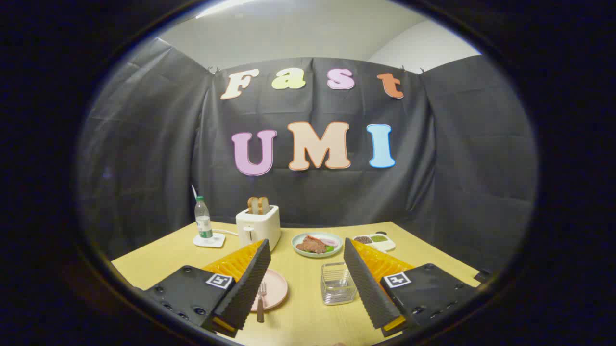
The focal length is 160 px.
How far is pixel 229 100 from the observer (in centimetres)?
86.3

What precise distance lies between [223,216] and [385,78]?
1.629 meters

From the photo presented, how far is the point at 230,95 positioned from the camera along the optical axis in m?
0.853

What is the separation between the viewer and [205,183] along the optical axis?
2.875ft

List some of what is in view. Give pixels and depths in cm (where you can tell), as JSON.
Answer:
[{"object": "pink plate", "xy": [276, 288], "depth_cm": 32.2}, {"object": "small divided tray", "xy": [378, 245]}, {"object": "white toaster", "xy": [258, 227], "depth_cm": 49.6}, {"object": "table", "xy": [303, 317]}, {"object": "coaster", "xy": [212, 242], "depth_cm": 53.1}, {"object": "bottle", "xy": [203, 220], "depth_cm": 50.6}]

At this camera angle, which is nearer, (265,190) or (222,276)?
(222,276)

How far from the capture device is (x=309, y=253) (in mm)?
509

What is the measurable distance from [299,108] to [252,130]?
1.079ft

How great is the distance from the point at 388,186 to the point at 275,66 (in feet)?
4.071

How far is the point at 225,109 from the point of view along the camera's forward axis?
0.862 meters

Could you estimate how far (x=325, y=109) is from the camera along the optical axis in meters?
0.883

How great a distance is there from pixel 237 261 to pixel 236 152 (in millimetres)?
946

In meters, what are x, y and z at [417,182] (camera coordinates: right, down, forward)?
(0.682, 0.025, 0.854)

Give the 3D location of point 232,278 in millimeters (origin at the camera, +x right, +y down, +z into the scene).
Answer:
(-46, 66, 65)

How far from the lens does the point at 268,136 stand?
896 millimetres

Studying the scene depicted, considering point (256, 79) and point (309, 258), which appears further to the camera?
point (256, 79)

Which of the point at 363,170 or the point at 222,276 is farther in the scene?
the point at 363,170

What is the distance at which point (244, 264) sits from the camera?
3.64 inches
